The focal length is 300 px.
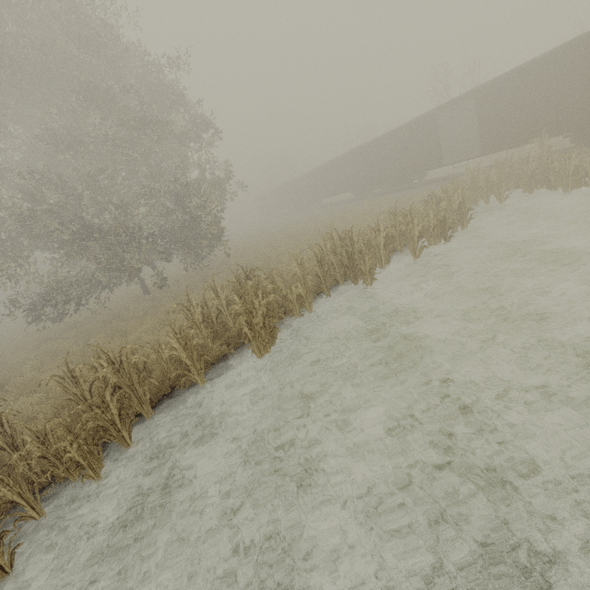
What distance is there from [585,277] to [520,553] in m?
6.70

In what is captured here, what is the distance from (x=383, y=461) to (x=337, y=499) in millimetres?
837

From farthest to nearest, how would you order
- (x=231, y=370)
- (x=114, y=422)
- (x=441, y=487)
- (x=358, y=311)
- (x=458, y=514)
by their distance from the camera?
1. (x=358, y=311)
2. (x=231, y=370)
3. (x=114, y=422)
4. (x=441, y=487)
5. (x=458, y=514)

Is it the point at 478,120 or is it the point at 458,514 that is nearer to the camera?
the point at 458,514

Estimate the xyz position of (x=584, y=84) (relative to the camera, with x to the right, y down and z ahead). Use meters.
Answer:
(12.80, -9.33, 13.06)

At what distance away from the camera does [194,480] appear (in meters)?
4.94

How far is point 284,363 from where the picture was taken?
7.34 meters

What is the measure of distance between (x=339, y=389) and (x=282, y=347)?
2.47 metres

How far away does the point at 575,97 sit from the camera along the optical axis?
13461 millimetres

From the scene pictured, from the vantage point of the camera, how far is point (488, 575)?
2.87 m

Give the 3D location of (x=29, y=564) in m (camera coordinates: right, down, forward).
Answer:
(-3.95, 4.01, 4.39)

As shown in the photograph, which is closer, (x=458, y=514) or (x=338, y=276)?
(x=458, y=514)

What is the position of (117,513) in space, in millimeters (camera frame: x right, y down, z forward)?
(-2862, 3531, 4758)

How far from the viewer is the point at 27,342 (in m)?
19.4

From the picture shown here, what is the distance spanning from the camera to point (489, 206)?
565 inches

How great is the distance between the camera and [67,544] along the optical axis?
4516 mm

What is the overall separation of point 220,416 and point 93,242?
1232 centimetres

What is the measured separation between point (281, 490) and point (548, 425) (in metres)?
3.85

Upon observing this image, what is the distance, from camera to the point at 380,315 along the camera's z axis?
813 cm

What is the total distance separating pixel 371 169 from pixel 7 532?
29.6 metres

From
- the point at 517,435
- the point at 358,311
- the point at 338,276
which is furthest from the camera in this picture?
the point at 338,276

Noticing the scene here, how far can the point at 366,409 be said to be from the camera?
5.28 metres

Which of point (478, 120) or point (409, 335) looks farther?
point (478, 120)
